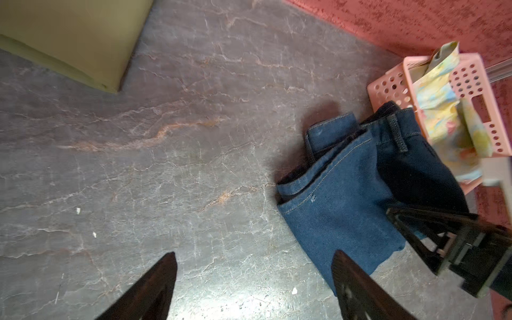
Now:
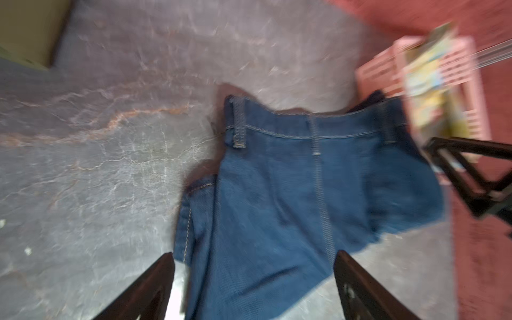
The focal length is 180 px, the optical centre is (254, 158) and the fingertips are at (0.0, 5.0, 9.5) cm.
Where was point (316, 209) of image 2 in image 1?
[332, 214]
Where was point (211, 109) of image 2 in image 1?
[237, 122]
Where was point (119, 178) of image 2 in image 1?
[163, 179]
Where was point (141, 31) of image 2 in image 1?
[184, 61]
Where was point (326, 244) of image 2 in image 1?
[347, 248]
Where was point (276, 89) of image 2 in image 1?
[293, 104]
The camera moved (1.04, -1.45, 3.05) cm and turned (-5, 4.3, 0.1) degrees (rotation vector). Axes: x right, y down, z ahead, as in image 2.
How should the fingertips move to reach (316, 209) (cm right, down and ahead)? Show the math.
Match in image 1: (332, 214)
Lens distortion: small, but non-square pixels can throw off triangulation
Depth ≈ 28.6 cm
Right of the camera ≈ 9.9 cm
Down from the camera ≈ 7.6 cm
From the fingertips = (right, down, depth) - fingertips = (9.9, 7.6, 28.6) - (0.0, 5.0, 9.5) = (9.9, 2.6, 19.1) cm
Between the fingers? no
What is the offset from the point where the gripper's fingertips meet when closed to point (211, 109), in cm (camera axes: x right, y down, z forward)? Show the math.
Match in image 1: (237, 122)
Lens distortion: small
Corrected for the turn = (237, 122) rotated by (5, -4.3, -0.1) degrees = (223, 105)
Parallax in x = 223 - 211 = 12 px
Pixels from centre = 223 - 254 = -31 px
Depth = (focal length · move right - pixels from centre · move ahead) / parallax = (180 · 1.04 - (-31) · 3.05) / 12 = (187.2 - (-94.55)) / 12 = 281.75 / 12 = 23.5 cm
Right of the camera ≈ -5.6 cm
Down from the camera ≈ -6.0 cm
From the fingertips = (right, down, depth) - fingertips = (-5.6, -6.0, 23.5) - (0.0, 5.0, 9.5) = (-5.6, -11.0, 14.0) cm
Between the fingers? no
